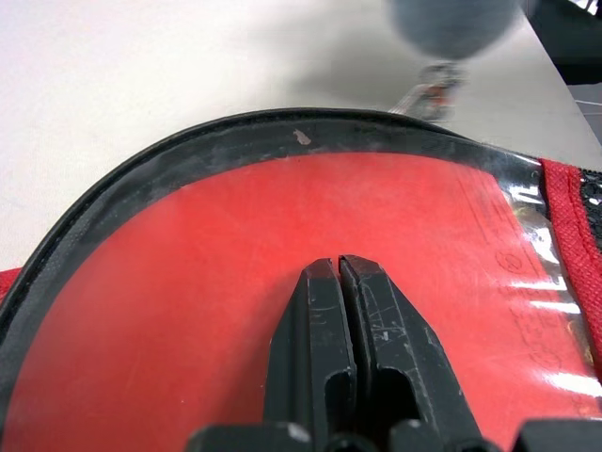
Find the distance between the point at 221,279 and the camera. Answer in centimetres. Estimated at 10.6 centimetres.
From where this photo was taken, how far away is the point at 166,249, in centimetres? Estimated at 11.2 centimetres.
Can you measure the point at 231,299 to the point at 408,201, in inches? Roughly 2.7 inches in a straight line.
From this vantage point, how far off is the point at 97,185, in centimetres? Its depth is about 12.6 centimetres.
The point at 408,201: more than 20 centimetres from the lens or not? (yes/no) no
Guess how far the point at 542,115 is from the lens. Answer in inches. 7.9 inches from the camera.
